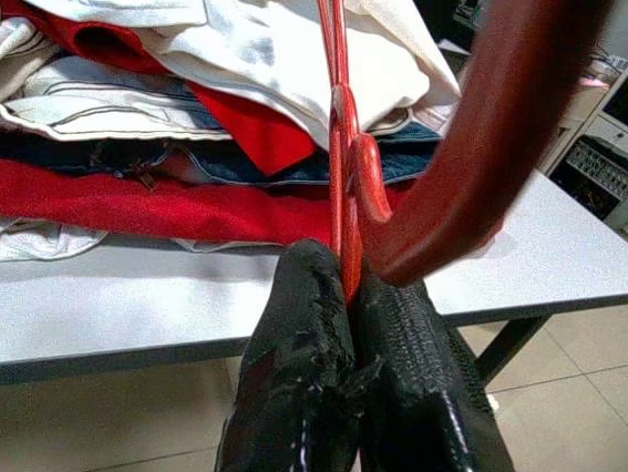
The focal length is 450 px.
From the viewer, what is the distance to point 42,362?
19.0 cm

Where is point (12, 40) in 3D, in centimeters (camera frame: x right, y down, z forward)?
(-16.1, -10.4, 23.6)

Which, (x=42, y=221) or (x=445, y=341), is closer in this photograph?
(x=445, y=341)

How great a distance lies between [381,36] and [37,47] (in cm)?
22.6

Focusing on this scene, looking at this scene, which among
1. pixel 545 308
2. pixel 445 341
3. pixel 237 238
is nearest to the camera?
pixel 445 341

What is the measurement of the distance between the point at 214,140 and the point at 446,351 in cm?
24.1

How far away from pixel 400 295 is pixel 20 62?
10.99 inches

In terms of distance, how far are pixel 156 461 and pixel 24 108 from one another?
2.583 ft

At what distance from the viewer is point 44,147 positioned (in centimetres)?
23.3

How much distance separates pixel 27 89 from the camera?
10.02 inches

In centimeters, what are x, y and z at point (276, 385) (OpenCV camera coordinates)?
(-0.5, 1.9, 5.7)

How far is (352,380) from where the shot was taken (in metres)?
0.061

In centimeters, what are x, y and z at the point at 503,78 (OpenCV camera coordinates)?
(1.8, -1.5, 4.2)

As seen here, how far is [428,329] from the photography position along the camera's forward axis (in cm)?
6.4

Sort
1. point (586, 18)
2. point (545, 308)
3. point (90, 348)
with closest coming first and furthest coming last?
point (586, 18) → point (90, 348) → point (545, 308)

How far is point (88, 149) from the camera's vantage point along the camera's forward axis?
0.242 meters

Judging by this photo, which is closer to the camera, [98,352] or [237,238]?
[98,352]

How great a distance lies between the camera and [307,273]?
73 millimetres

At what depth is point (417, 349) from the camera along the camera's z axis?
0.061 metres

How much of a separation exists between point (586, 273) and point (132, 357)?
1.242 ft

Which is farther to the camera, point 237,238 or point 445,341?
point 237,238

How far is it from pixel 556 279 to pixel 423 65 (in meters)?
0.207

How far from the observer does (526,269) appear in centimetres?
37.2
